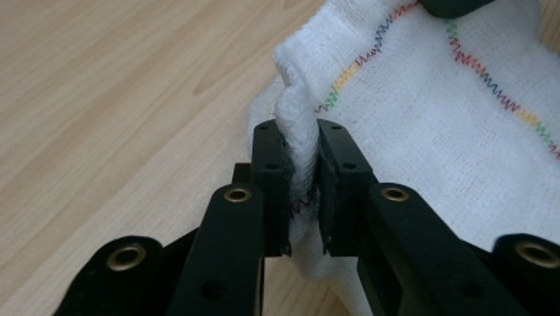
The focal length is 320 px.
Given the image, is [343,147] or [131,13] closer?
[343,147]

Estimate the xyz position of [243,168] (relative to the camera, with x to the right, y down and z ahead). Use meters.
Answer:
(-0.011, 0.003, 0.095)

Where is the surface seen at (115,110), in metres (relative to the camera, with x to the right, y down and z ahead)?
(-0.086, -0.025, 0.162)

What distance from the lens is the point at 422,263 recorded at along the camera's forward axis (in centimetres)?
5.4

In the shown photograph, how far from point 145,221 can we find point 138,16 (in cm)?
13.0

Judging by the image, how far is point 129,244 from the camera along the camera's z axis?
0.062 metres

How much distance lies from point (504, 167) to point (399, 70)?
48mm

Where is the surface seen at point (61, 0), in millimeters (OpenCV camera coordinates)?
(-142, -103, 201)

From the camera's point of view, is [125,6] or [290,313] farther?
[125,6]

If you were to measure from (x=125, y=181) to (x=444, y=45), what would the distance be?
14.7cm

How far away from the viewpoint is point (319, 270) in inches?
3.60

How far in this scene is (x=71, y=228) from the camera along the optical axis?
5.38 inches

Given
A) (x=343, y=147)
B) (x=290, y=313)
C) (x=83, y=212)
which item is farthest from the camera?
(x=83, y=212)

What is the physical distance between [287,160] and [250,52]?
0.099 m

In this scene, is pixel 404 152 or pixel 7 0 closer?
pixel 404 152

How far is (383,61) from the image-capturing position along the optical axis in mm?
111

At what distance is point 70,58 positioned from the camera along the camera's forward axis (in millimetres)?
179

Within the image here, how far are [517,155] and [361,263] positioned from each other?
0.235ft

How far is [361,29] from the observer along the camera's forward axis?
112 millimetres

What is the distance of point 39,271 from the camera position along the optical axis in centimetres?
13.0

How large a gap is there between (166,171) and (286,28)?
0.104 meters

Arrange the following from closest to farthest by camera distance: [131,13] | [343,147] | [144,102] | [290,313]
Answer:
[343,147] < [290,313] < [144,102] < [131,13]

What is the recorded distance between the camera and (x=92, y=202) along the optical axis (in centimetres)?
14.1
